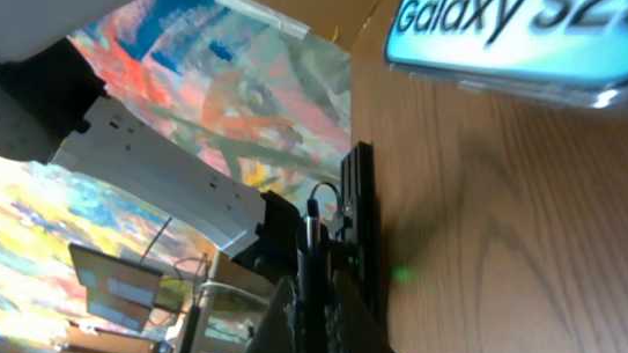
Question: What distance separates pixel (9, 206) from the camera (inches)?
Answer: ~68.5 in

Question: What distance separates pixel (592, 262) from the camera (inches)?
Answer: ~9.4 in

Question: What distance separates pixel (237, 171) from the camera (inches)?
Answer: ~50.5 in

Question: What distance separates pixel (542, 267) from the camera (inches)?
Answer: ~10.5 in

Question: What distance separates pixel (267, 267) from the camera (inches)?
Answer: ~15.9 in

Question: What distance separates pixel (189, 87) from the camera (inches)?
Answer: ~40.2 in

